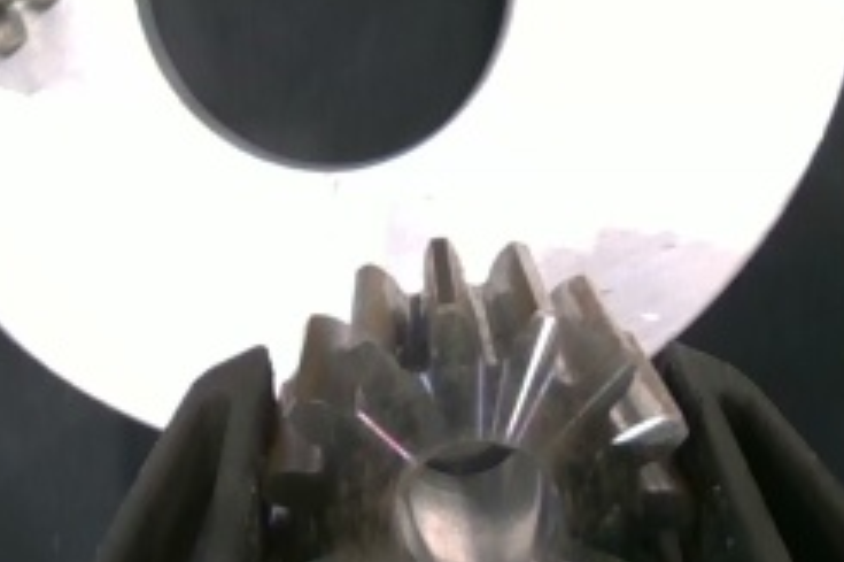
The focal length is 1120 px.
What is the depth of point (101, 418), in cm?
17.7
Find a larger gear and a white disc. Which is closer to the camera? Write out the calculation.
Larger gear: pixel (487, 429), depth ≈ 10.4 cm
White disc: pixel (142, 243), depth ≈ 16.0 cm
Depths: 10.4 < 16.0
Answer: larger gear
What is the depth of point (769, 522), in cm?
9.4
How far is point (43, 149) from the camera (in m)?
0.156
